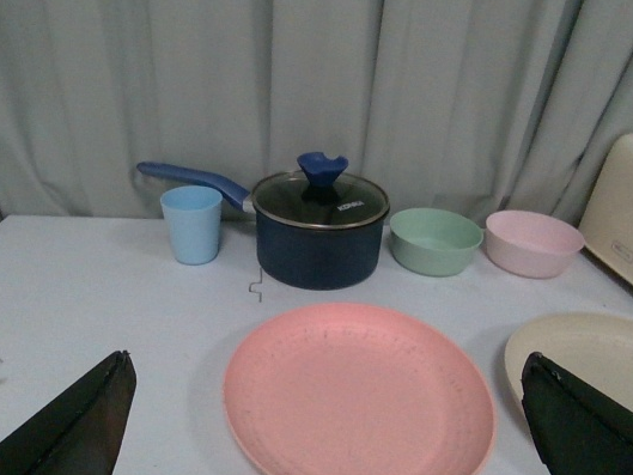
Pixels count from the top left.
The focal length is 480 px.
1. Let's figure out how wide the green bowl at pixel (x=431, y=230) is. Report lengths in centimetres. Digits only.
11.3
